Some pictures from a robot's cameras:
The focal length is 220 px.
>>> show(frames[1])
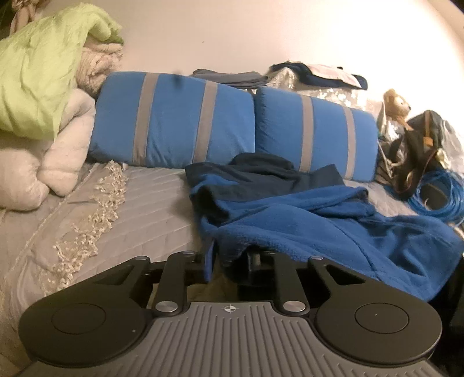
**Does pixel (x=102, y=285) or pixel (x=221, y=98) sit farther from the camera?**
pixel (x=221, y=98)

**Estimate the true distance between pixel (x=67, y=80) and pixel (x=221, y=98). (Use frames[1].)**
~49.9 cm

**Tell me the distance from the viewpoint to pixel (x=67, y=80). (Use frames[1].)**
~30.7 cm

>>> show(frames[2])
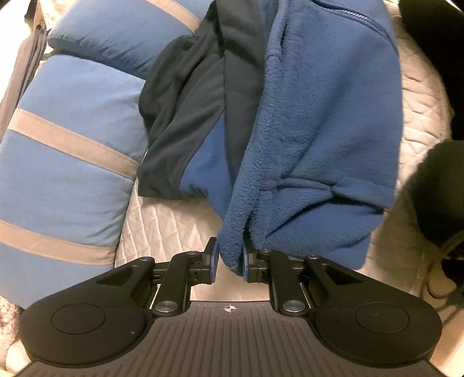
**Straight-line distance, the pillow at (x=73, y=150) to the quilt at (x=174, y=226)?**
~24.7 cm

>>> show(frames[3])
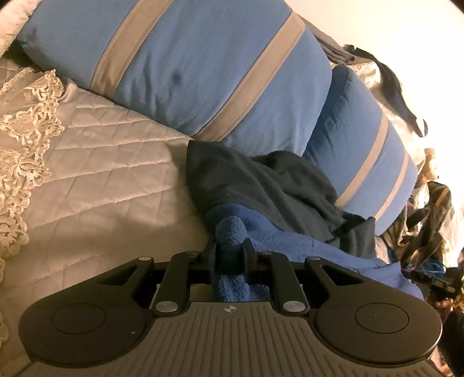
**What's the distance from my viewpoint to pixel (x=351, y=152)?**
~46.1 cm

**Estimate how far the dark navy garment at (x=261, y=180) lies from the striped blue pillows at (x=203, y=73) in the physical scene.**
~18.0 cm

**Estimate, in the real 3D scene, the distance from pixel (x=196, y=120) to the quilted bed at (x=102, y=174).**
~18.1 cm

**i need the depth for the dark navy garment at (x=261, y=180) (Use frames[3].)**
~29.5 cm

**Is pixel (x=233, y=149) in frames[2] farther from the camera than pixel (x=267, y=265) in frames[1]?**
yes

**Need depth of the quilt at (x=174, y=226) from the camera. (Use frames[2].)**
~37.4 cm

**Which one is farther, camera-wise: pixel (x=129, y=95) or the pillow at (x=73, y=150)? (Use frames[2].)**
pixel (x=129, y=95)

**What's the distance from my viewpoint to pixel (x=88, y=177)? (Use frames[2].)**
~34.3 cm

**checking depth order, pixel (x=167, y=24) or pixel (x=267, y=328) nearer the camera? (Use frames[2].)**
pixel (x=267, y=328)

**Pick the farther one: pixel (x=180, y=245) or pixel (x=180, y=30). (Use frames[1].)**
pixel (x=180, y=30)

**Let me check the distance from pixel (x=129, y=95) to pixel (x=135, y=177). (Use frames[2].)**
~17.8 cm

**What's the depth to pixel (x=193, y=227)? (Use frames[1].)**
~38.3 cm

